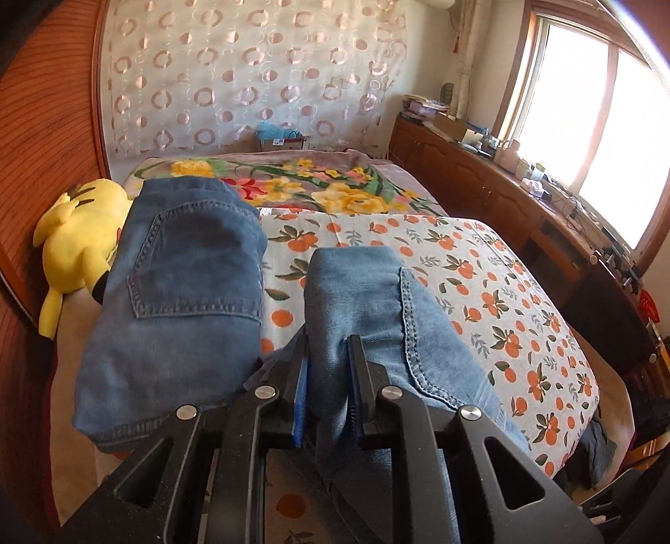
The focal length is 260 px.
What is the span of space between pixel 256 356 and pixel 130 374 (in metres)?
0.086

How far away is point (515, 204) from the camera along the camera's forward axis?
1083 millimetres

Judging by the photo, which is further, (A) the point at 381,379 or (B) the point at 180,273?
(B) the point at 180,273

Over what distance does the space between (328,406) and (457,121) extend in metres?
1.959

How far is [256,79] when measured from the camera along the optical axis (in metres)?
1.286

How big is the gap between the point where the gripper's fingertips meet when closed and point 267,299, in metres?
0.124

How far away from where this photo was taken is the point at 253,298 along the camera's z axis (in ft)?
0.616

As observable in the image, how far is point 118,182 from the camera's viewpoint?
132.2 cm

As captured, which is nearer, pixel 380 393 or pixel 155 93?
pixel 380 393

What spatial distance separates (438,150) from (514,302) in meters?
1.602

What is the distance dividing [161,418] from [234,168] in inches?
42.10

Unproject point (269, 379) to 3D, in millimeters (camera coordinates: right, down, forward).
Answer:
(-21, 35, 86)

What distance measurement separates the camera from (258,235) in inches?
9.83

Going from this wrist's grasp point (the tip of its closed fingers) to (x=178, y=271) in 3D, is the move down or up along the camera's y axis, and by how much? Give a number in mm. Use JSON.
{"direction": "up", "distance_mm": 42}

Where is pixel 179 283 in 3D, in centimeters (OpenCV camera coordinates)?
(-11.0, 0.2, 16.8)

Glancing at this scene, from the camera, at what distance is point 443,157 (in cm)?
148.7

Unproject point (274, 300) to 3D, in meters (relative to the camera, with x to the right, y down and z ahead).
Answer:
(-0.051, 0.018, 0.239)

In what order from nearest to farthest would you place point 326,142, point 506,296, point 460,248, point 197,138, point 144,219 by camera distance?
point 144,219 < point 506,296 < point 460,248 < point 197,138 < point 326,142

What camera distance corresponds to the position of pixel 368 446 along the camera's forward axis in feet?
0.211

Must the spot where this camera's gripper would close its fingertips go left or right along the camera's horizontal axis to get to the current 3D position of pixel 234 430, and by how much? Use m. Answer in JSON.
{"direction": "left", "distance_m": 0.025}

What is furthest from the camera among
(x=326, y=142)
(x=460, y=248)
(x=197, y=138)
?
(x=326, y=142)

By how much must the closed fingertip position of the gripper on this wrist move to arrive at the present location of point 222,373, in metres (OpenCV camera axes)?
(-0.063, 0.020, 0.008)

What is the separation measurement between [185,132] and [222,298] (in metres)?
1.818

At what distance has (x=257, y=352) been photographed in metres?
0.165

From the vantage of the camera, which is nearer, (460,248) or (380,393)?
(380,393)

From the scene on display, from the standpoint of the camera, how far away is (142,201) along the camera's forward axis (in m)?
0.208

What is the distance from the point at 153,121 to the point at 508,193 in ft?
7.372
